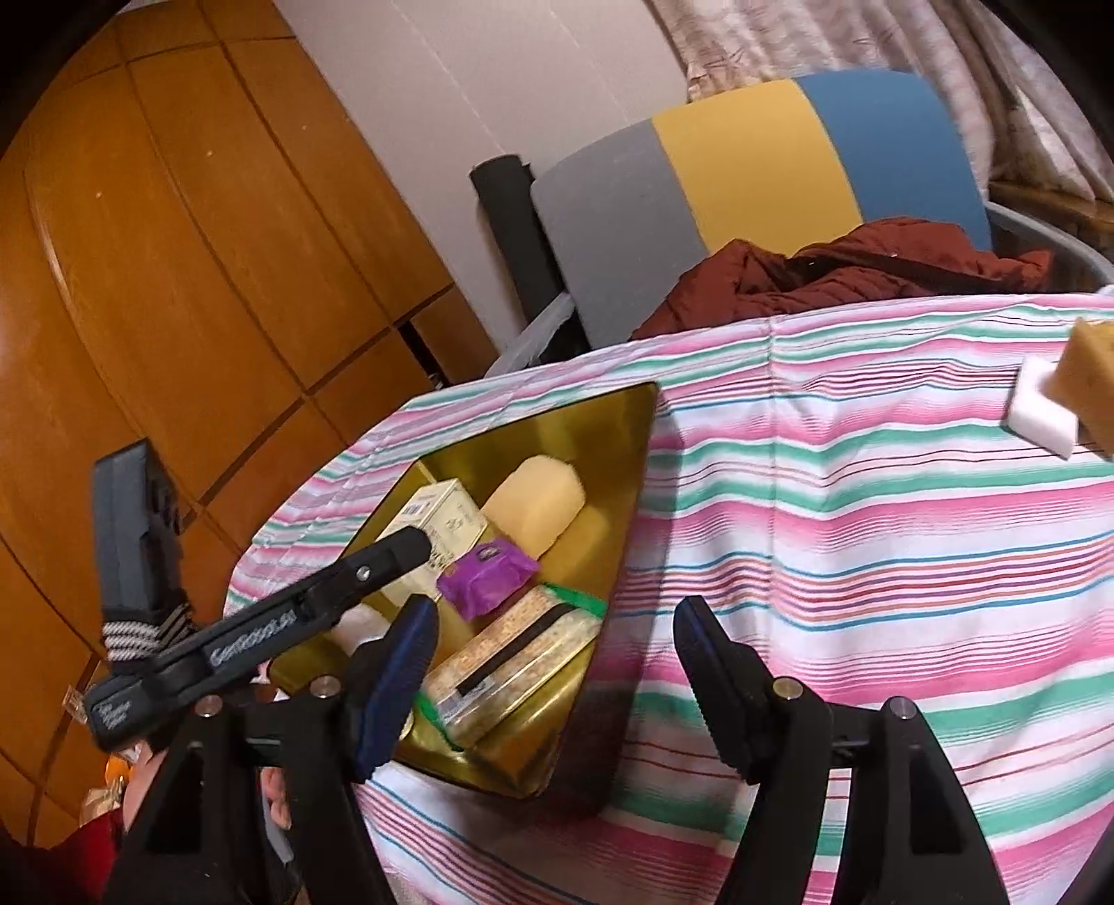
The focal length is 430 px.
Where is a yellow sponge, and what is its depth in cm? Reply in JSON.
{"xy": [536, 507], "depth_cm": 29.4}
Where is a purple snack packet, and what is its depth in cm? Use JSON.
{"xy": [491, 573], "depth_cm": 26.7}
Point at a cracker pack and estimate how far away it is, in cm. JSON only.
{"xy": [515, 655], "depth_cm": 20.5}
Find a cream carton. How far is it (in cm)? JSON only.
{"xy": [445, 523], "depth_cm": 33.2}
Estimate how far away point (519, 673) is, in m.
0.198
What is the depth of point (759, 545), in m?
0.206
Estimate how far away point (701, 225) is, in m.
0.793
